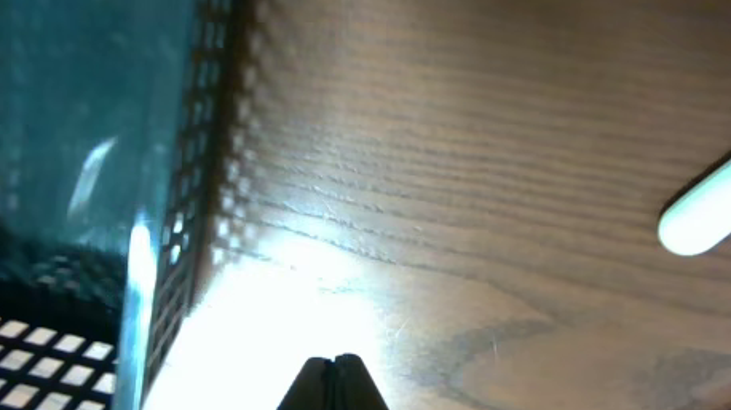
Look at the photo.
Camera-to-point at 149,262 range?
About 11.9cm

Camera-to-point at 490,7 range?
About 18.7cm

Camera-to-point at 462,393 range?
About 22.5cm

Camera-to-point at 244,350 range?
About 22.3cm

